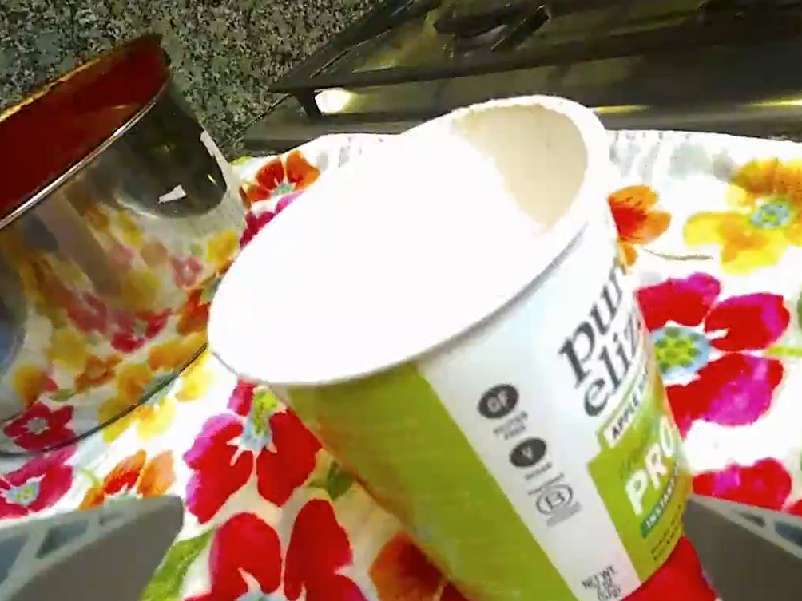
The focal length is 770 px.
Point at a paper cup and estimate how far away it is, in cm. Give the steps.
Pixel: (547, 440)
Edge pixels: (370, 491), (615, 238)
Apparent size = sqrt((615 - 370)^2 + (491 - 238)^2) = 352 px
Actual size ≈ 6.5 cm
Distance from the camera = focal length * actual size / apparent size = 770 * 6.5 / 352 = 14.2 cm
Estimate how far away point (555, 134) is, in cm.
15.8
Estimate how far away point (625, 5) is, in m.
0.429
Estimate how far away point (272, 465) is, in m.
0.265
